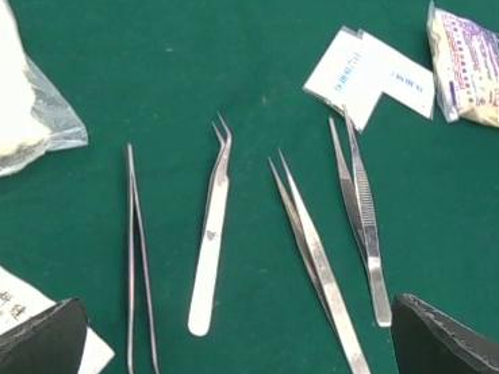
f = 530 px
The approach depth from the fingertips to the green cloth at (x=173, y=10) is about 230 mm.
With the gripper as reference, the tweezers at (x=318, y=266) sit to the right.
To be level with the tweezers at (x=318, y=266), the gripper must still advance 90 mm.
